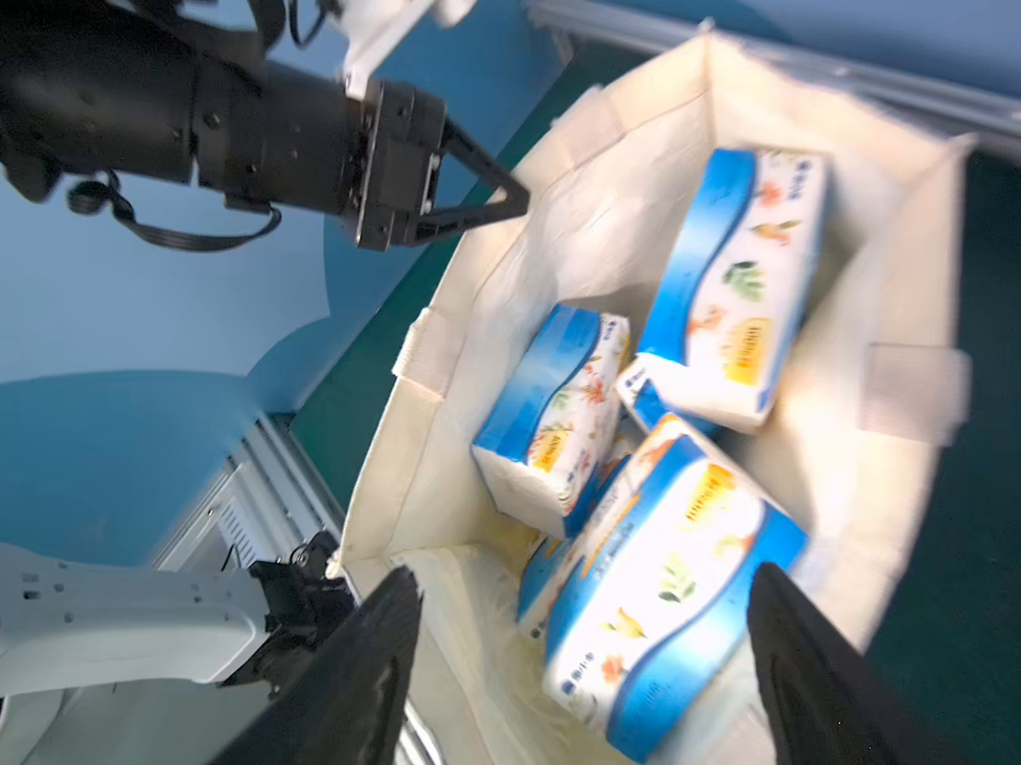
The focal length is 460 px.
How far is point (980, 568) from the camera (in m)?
0.360
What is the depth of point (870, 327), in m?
0.219
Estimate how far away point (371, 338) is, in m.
0.674
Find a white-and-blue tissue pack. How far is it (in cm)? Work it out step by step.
Pixel: (729, 307)
Endpoints: (691, 413), (781, 151)
Size in pixels = √((781 − 691)² + (413 − 151)²) = 277 px
Physical size ≈ 15.9 cm
Depth = focal length × physical size ÷ size in pixels = 460 × 15.9 ÷ 277 = 26.4 cm
